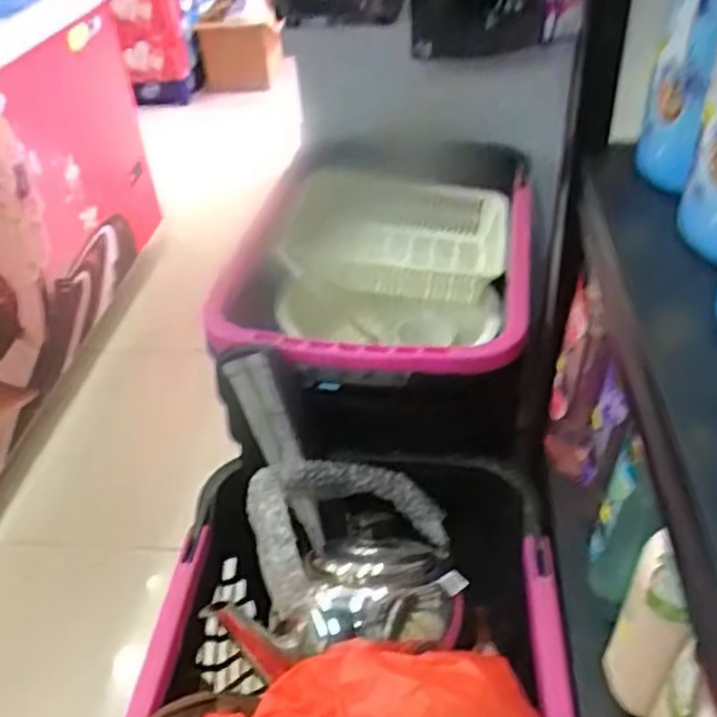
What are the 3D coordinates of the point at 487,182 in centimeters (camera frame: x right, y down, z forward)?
(19.4, -26.4, 107.2)

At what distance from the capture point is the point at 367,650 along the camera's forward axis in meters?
0.617

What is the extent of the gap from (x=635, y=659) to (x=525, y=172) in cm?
68.5

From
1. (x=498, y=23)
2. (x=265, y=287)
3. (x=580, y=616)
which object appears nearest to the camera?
(x=580, y=616)

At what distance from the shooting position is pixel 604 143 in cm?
62.1

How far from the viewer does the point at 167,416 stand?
153.6cm

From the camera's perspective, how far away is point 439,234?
110.4 cm

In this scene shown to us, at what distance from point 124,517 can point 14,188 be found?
0.680 metres

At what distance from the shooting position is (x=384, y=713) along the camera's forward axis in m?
0.557

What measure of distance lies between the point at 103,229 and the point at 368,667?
142.1cm

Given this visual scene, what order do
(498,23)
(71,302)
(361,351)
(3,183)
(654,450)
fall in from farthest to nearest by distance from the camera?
(71,302) → (3,183) → (498,23) → (361,351) → (654,450)

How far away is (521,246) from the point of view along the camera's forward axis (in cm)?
93.4

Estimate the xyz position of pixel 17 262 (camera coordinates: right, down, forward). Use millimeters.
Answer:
(-664, -188, 1391)

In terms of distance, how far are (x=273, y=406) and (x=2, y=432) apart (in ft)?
2.923

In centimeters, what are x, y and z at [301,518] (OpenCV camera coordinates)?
(-6.2, 17.3, 77.6)

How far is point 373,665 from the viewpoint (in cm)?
59.0

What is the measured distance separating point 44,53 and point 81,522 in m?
0.987

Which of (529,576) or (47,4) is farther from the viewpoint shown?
(47,4)

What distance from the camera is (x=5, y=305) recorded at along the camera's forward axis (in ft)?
4.504

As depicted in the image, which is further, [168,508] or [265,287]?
[168,508]

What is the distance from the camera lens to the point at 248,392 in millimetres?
767

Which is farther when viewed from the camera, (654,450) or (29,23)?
(29,23)

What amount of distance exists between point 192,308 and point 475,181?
83.6 centimetres
